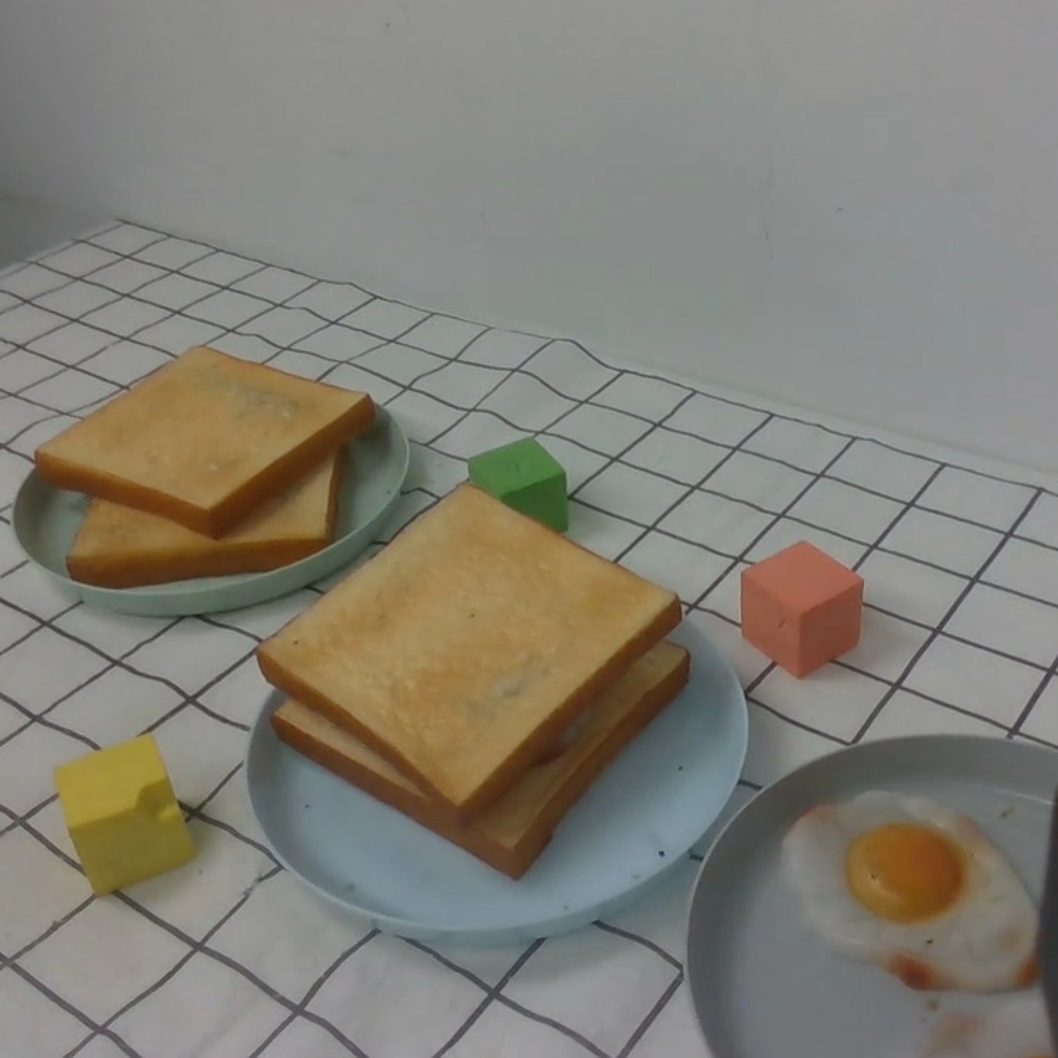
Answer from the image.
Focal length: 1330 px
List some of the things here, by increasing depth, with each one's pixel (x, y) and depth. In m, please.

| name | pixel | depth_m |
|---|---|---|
| fried egg | [908, 886] | 0.441 |
| toast slice | [510, 835] | 0.458 |
| yellow cube | [127, 826] | 0.460 |
| light blue plate | [642, 817] | 0.484 |
| toast slice | [465, 648] | 0.493 |
| pink cube | [801, 607] | 0.525 |
| toast slice | [115, 545] | 0.608 |
| green cube | [523, 475] | 0.612 |
| toast slice | [203, 440] | 0.648 |
| light green plate | [46, 519] | 0.650 |

